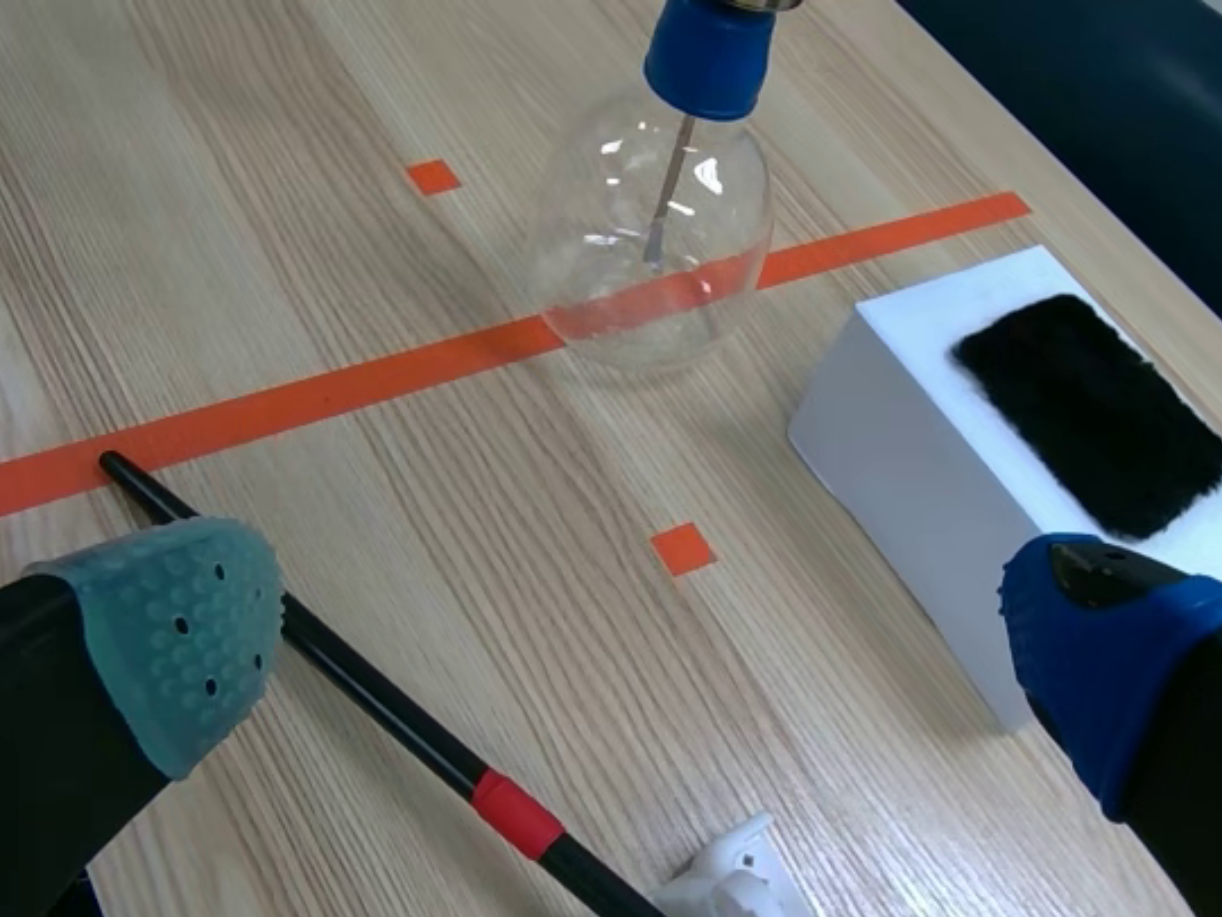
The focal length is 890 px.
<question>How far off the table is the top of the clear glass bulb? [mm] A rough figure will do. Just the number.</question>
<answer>99</answer>
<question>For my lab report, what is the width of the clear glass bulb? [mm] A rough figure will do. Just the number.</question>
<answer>88</answer>
